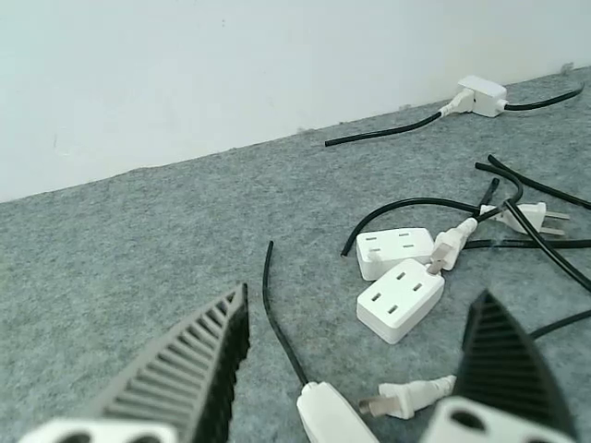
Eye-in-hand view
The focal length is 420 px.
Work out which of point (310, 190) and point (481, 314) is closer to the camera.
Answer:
point (481, 314)
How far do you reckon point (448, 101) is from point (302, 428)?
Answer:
approx. 385 mm
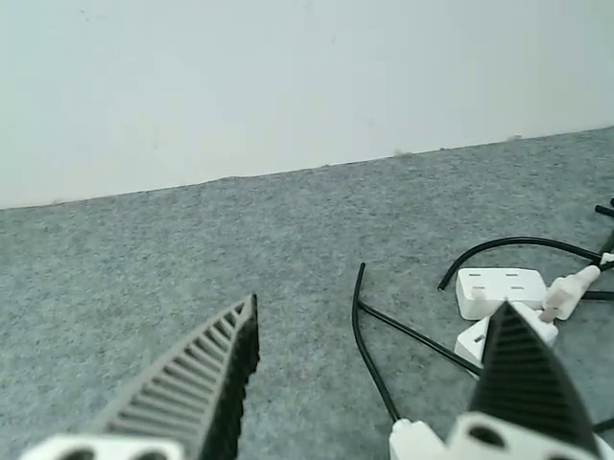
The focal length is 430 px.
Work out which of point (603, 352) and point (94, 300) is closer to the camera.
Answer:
point (603, 352)
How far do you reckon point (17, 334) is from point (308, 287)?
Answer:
approx. 213 mm
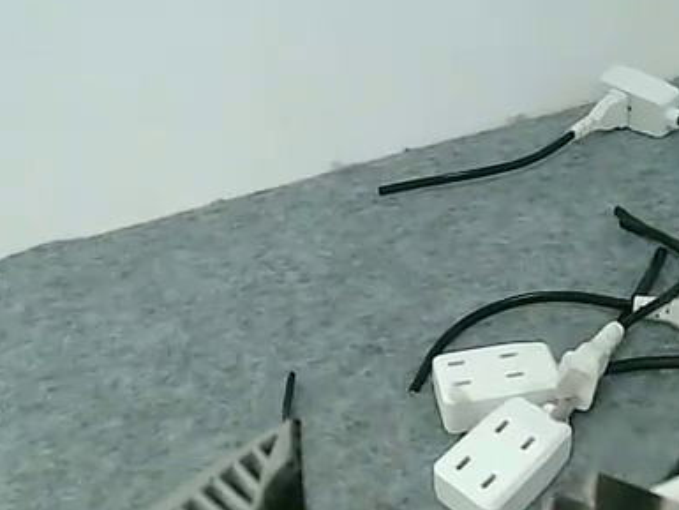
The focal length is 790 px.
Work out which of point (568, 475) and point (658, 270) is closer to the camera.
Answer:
point (568, 475)
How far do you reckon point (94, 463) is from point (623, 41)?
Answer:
approx. 403 mm
